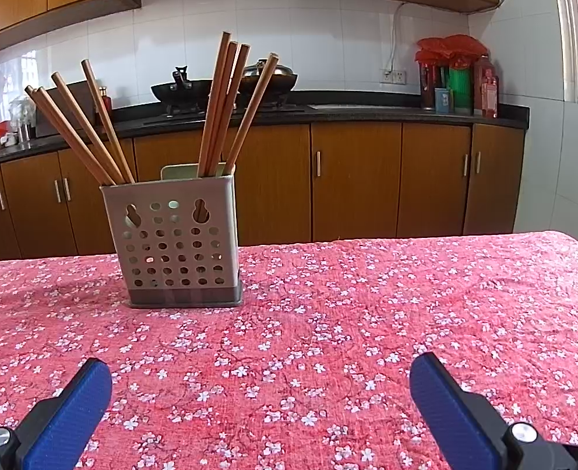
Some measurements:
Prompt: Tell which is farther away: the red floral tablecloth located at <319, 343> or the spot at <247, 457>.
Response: The red floral tablecloth located at <319, 343>

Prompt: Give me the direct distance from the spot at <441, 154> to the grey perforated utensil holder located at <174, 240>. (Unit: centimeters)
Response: 147.6 cm

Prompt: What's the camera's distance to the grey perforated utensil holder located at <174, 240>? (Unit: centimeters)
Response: 33.4 cm

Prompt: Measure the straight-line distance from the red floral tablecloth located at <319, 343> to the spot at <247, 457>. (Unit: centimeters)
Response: 13.2 cm

